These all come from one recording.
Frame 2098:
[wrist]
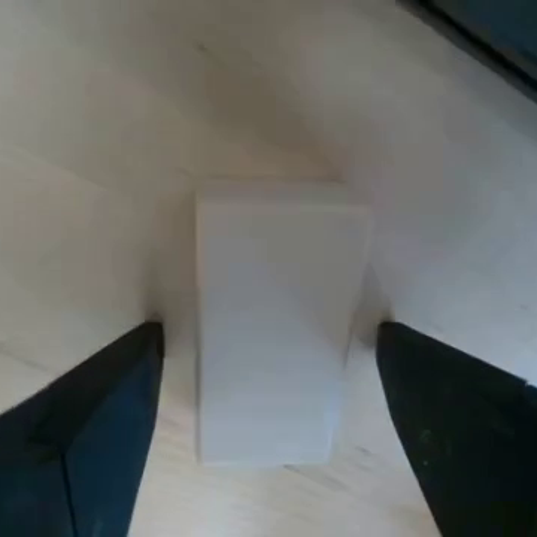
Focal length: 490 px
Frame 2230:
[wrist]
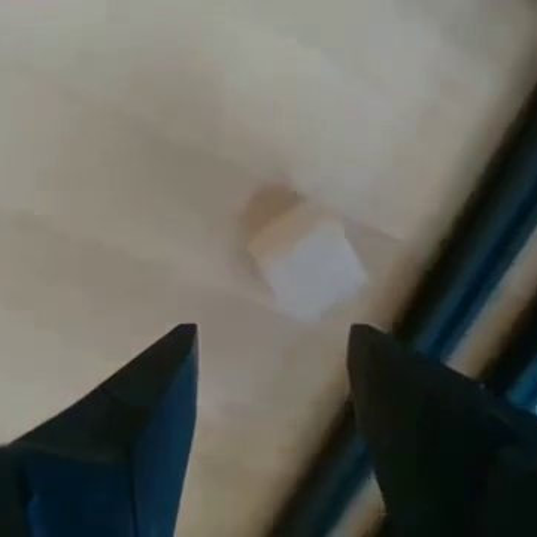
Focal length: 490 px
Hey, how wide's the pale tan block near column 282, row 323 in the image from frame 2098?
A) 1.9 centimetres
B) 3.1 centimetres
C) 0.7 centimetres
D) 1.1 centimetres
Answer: B)
